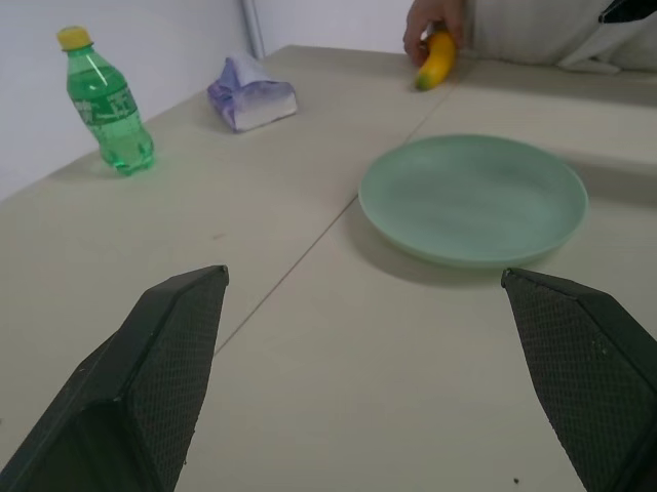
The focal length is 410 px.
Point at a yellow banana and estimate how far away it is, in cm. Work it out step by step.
Pixel: (436, 59)
Edge pixels: (426, 57), (454, 65)
Apparent size = sqrt((454 - 426)^2 + (65 - 57)^2) = 29 px
Physical size: about 4.6 cm
Distance from the camera = focal length * physical size / apparent size = 410 * 4.6 / 29 = 65.0 cm
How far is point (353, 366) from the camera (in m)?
0.284
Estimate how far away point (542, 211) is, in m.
0.371
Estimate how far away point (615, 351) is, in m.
0.065
